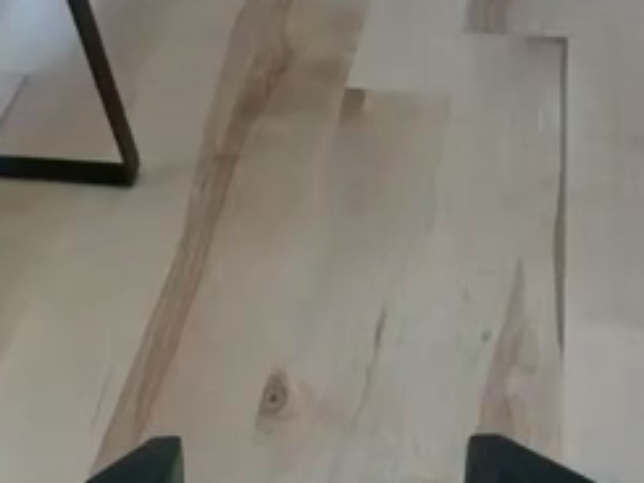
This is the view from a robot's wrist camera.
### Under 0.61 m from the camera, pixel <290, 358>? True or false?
True

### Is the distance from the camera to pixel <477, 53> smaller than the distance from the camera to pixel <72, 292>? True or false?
False

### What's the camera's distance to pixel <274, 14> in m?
Approximately 0.40 m

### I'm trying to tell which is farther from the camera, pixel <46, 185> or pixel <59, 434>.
Pixel <46, 185>

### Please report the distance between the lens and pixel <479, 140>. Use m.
Approximately 0.33 m

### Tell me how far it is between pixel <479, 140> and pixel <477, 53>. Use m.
Approximately 0.06 m

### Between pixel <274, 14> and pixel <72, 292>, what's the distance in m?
Approximately 0.18 m

